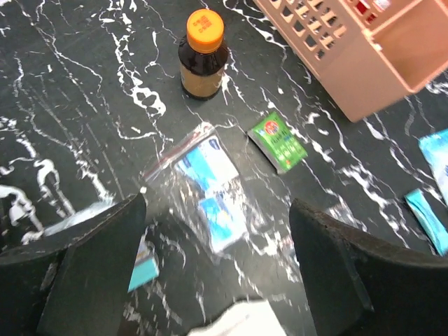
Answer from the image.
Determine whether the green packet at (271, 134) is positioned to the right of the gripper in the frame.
Yes

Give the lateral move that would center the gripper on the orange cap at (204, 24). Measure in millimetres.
Left by 10 millimetres

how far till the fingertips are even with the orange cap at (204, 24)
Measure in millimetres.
140 millimetres

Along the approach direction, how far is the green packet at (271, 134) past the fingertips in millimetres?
130 millimetres

